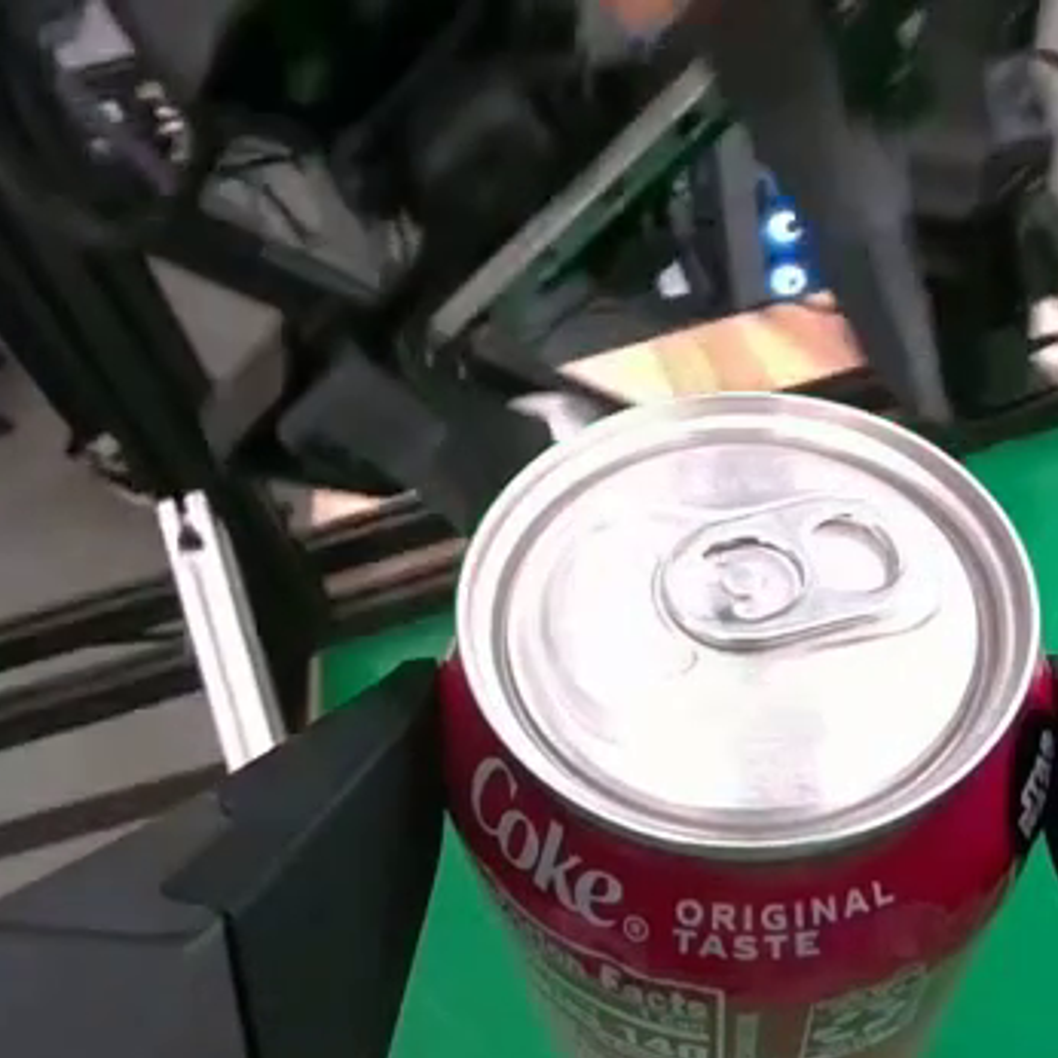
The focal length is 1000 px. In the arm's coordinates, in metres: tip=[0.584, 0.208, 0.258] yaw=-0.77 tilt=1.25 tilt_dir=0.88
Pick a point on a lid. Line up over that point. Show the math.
Lid: pixel (741, 616)
Where the gripper would land: (761, 709)
Offset right in the image ≈ 0.001 m
Offset up in the image ≈ -0.006 m, after correcting for the viewing angle (in raw pixels, the point is above the landing spot)
Image right, in the arm's axes = (cos(yaw), sin(yaw)) = (cos(-0.77), sin(-0.77)) = (0.718, -0.696)
Image up, in the arm's axes = (-sin(yaw), cos(yaw)) = (0.696, 0.718)
Move = offset right × image right + offset up × image up = 0.001 × (0.718, -0.696) + (-0.006) × (0.696, 0.718) = (-0.003, -0.005) m
New position = tip + move = (0.584, 0.208) + (-0.003, -0.005) = (0.581, 0.203) m
Length of the move = √((-0.003)² + (-0.005)²) = 0.006 m
Already lined up (within 0.02 m)? 0.006 < 0.02, so yes
